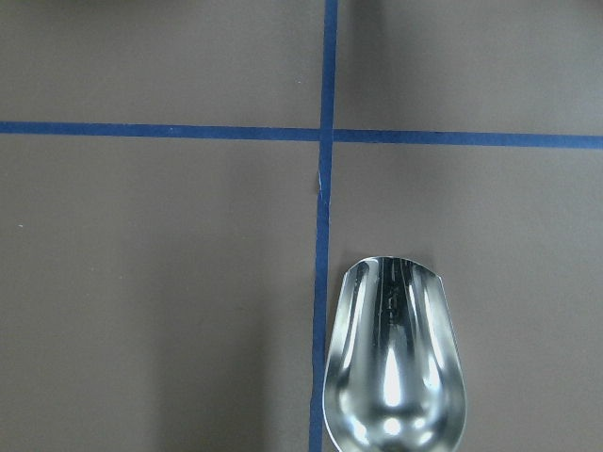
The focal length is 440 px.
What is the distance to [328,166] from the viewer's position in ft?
1.11

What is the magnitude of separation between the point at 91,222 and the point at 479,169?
1.003 feet

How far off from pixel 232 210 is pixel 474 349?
215 mm

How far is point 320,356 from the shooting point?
13.24 inches

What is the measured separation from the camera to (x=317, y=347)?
0.34 meters

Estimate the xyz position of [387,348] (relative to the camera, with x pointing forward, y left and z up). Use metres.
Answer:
(0.316, -0.062, -0.090)

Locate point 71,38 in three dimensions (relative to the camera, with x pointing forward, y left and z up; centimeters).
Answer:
(34.9, 18.6, 15.0)

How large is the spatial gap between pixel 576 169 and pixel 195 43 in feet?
1.03

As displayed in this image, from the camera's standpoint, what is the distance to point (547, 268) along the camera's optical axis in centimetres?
33.4

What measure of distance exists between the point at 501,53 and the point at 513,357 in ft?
0.77

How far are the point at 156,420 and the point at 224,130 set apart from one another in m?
0.23

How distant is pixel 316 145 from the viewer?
341mm

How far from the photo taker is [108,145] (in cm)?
34.6

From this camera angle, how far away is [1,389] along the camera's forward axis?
34.1 centimetres

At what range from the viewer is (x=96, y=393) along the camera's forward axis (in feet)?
1.11

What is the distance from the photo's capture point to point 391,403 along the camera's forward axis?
0.31 metres

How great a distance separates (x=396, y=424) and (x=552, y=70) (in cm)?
29.4

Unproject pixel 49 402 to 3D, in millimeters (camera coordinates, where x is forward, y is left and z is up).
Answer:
(340, 198, -140)
